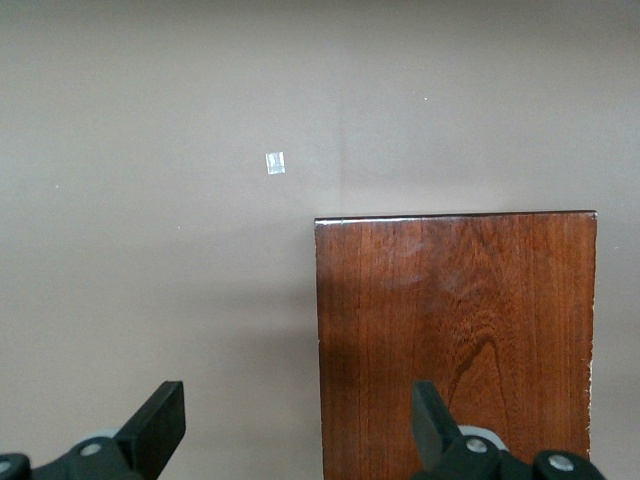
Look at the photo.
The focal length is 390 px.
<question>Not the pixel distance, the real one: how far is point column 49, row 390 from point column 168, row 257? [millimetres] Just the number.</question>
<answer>275</answer>
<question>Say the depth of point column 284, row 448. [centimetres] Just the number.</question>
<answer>58.4</answer>
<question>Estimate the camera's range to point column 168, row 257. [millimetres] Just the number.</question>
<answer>560</answer>
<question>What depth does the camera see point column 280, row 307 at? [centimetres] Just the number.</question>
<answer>56.6</answer>
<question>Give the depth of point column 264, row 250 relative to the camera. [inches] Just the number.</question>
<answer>22.0</answer>
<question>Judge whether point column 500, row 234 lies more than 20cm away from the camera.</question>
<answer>yes</answer>
